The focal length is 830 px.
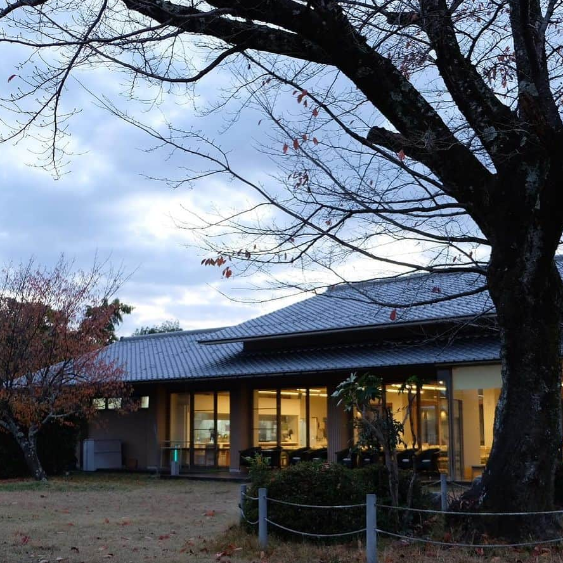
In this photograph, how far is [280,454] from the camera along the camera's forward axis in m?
23.6

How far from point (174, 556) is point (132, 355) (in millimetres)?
20697

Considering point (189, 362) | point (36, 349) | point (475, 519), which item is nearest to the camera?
point (475, 519)

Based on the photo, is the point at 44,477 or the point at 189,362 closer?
the point at 44,477

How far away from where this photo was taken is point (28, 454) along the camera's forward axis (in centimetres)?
2204

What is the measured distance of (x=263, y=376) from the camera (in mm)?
22237

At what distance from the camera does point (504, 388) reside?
8902 mm

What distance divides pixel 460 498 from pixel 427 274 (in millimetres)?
3969

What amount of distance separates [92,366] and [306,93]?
15.5 m

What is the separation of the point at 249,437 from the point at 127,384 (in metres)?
4.02

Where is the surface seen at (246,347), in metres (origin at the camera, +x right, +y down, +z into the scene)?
(-1.07, 2.06, 25.70)

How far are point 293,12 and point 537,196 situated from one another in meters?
3.19

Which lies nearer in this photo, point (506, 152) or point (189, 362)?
point (506, 152)

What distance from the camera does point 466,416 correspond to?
66.1ft

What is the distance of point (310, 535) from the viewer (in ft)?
29.4

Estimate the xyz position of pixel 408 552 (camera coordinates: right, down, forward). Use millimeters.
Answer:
(1282, 2734, 8370)

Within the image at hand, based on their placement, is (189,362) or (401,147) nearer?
(401,147)

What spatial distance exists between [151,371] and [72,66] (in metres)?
18.8

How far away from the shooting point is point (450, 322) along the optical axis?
17.9m

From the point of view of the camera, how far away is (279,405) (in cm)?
2469

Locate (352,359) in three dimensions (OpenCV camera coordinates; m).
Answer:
(1.85, 2.01, 21.51)

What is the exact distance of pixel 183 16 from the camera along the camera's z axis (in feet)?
26.2

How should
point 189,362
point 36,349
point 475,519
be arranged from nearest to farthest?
point 475,519, point 36,349, point 189,362
